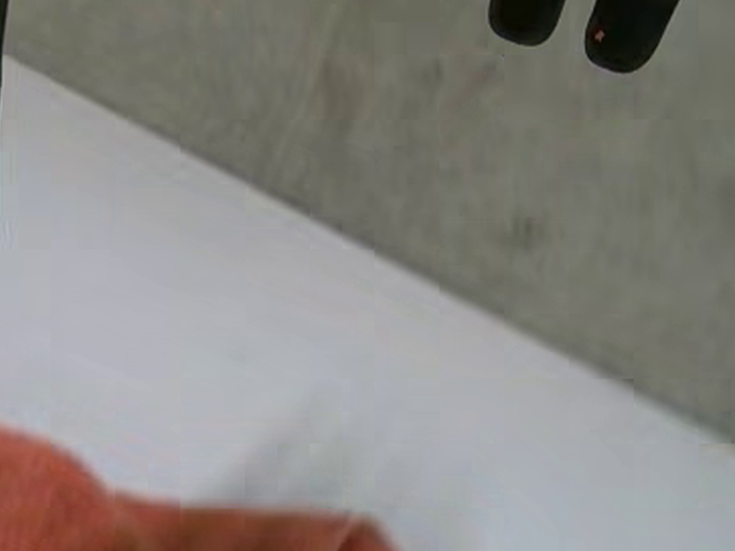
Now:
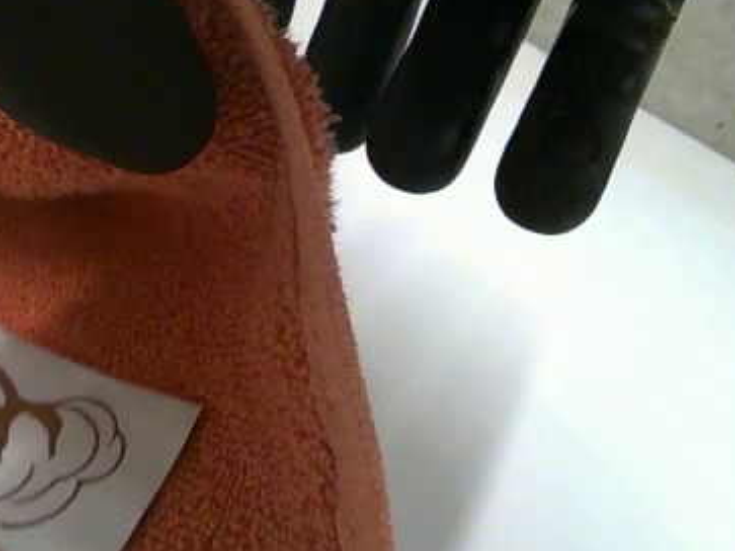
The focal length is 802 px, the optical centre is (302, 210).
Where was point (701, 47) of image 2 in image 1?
[699, 338]
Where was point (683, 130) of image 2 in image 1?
[691, 418]
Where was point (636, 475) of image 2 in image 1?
out of view
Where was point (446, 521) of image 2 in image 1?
out of view
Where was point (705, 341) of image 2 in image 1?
out of view
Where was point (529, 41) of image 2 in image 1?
[525, 329]
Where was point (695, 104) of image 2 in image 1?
[700, 393]
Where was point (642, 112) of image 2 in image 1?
[648, 402]
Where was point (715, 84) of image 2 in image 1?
[718, 373]
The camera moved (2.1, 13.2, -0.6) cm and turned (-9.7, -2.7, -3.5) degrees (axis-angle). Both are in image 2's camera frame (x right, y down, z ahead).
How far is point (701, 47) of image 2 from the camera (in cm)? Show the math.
In image 1: (699, 338)
Lens distortion: small
Without the rotation = (699, 338) rotated by (9.7, 2.7, 3.5) degrees = (736, 228)
Disparity in y = 228 - 47 = 181 px
Pixels from centre = 228 - 210 = 18 px
Depth = (focal length * move down - pixels from centre * move ahead) / disparity = (802 * 13.2 - 18 * (-0.6)) / 181 = (10586.4 - (-10.8)) / 181 = 10597.2 / 181 = 58.5 cm
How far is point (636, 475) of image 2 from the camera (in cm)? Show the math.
In image 1: out of view, so can't triangulate
Estimated depth ~ 31.0 cm
